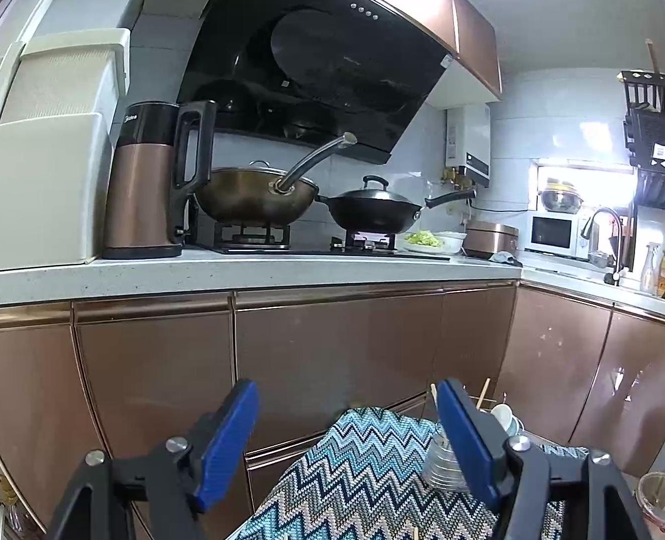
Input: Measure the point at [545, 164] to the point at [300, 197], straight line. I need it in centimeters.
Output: The distance is about 164.5 cm.
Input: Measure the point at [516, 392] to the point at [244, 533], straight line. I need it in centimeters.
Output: The distance is about 128.3 cm.
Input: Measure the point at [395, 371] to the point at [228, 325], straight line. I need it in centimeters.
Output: The distance is about 45.2 cm.
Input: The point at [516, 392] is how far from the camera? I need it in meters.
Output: Around 1.120 m.
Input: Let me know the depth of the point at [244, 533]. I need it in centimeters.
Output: Approximately 28.6 cm.
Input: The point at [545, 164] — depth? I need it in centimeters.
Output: Looks like 147.1 cm.
